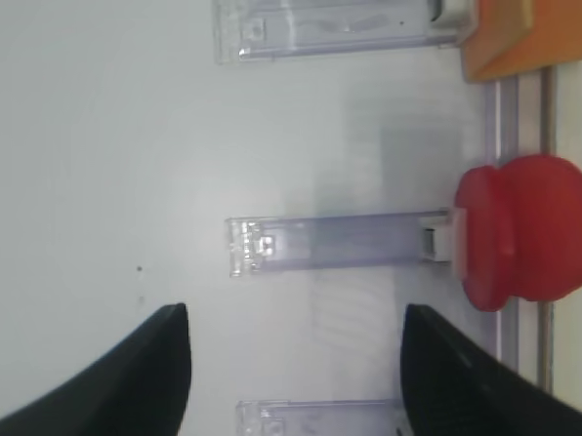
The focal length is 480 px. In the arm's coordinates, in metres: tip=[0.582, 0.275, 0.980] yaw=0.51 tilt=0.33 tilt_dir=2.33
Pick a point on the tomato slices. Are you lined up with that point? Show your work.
Tomato slices: pixel (531, 235)
Going straight down, the gripper lands at: (316, 237)
Error right in the image ≈ 0.110 m
Error up in the image ≈ 0.008 m
Image right, in the arm's axes = (cos(yaw), sin(yaw)) = (cos(0.51), sin(0.51)) = (0.873, 0.488)
Image up, in the arm's axes = (-sin(yaw), cos(yaw)) = (-0.488, 0.873)
Move = error right × image right + error up × image up = 0.110 × (0.873, 0.488) + 0.008 × (-0.488, 0.873) = (0.092, 0.061) m
New position = tip + move = (0.582, 0.275) + (0.092, 0.061) = (0.674, 0.336) m
Distance to move = √(0.092² + 0.061²) = 0.110 m
Lined up (within 0.02 m)? 0.110 ≥ 0.02, so no
